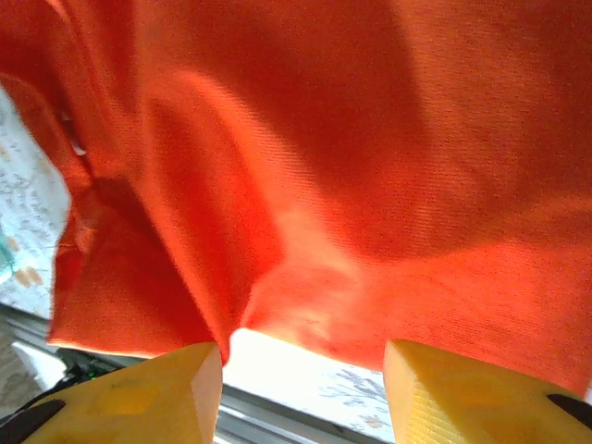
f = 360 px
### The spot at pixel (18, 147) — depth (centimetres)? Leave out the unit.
28.0

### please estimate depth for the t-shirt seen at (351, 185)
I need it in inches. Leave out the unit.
4.4

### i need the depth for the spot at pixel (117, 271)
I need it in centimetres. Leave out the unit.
15.7

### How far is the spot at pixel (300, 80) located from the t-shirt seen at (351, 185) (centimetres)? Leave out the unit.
3.5

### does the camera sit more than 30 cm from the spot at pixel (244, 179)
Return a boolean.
false

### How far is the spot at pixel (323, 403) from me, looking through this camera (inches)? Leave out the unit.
9.6

